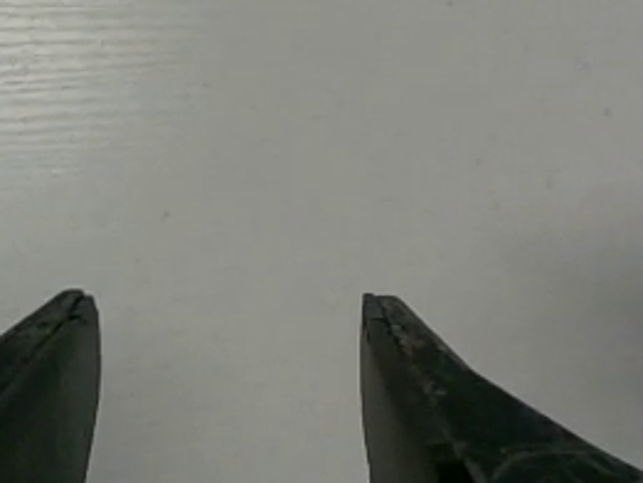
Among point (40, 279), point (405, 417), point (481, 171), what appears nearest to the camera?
point (405, 417)

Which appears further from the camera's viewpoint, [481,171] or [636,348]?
[636,348]

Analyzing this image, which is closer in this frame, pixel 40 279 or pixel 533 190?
pixel 40 279

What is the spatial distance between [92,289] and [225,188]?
0.207ft

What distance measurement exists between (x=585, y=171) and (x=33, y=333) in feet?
1.190

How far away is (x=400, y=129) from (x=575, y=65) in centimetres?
9.9

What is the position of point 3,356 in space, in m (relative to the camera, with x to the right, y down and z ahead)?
(-0.038, 0.014, 0.113)

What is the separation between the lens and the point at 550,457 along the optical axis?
0.277 ft

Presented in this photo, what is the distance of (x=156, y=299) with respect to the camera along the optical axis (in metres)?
0.353

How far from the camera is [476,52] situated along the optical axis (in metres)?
0.418

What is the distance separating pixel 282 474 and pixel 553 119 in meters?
0.196

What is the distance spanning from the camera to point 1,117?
32.6 cm

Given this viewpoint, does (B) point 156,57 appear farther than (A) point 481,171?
No

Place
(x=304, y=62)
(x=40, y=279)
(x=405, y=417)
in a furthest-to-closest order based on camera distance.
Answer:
1. (x=304, y=62)
2. (x=40, y=279)
3. (x=405, y=417)

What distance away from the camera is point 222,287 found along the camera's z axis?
365mm

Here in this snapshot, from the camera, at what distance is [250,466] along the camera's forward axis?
37.1 cm

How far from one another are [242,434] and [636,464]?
202 millimetres

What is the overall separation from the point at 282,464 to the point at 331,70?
0.156 meters

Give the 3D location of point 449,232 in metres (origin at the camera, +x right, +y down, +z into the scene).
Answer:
(0.054, -0.004, 0.413)

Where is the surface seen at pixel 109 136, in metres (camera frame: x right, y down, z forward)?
(-0.076, -0.038, 0.344)

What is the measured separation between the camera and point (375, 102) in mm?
395

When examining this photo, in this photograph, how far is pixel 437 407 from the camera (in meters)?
0.098

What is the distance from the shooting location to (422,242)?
0.406 m
